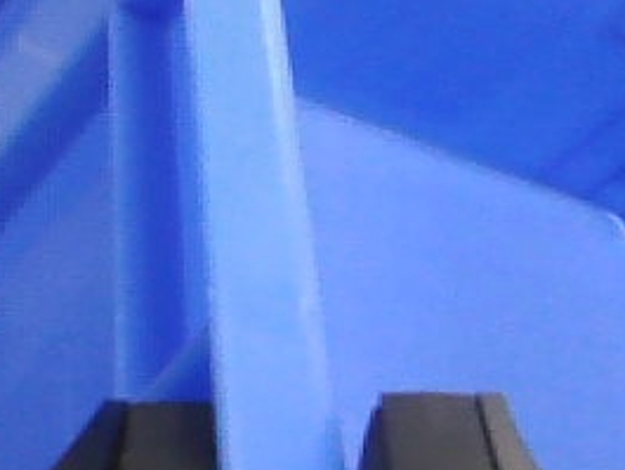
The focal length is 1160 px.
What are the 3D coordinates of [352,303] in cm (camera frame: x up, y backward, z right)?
(-2.2, -37.5, 1.3)

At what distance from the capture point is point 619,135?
44.9 centimetres

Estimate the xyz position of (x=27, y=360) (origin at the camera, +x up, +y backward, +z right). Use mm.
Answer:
(-17, -161, -39)

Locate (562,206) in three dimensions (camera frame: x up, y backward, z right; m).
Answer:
(0.012, -0.468, 0.100)

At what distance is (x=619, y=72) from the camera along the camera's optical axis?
417 millimetres

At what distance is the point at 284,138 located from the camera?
0.11 m

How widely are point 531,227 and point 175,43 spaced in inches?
12.85

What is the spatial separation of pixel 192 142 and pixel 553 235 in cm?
35.4

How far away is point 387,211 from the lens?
0.40m

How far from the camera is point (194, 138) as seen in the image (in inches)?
4.33

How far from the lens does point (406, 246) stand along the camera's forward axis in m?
0.39

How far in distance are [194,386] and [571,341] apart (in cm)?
32.7

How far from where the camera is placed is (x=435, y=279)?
39.3cm

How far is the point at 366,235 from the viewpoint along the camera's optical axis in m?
0.39

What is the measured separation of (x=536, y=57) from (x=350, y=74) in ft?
0.22

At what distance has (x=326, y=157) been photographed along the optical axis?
1.301ft

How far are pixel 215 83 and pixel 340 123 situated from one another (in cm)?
30.1
